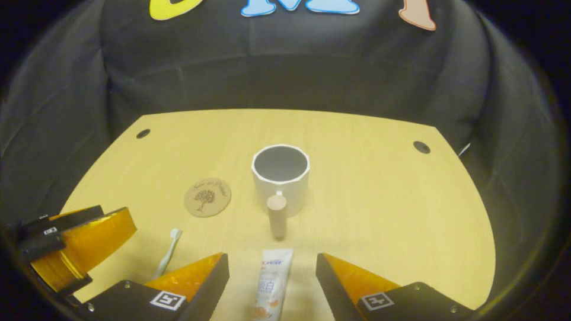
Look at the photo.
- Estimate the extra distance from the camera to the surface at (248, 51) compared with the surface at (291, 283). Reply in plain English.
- The surface at (248, 51) is farther by 0.311m.
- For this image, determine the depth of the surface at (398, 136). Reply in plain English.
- Somewhere near 0.470m.
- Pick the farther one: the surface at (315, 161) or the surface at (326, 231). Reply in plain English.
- The surface at (315, 161) sits farther back.
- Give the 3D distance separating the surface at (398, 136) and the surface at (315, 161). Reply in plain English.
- Just about 0.283m.
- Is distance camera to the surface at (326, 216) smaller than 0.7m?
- yes
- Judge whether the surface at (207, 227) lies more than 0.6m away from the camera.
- no
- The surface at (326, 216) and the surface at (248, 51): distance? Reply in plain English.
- It's about 0.580m.
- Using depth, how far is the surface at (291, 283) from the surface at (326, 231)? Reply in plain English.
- Around 0.104m, point to point.
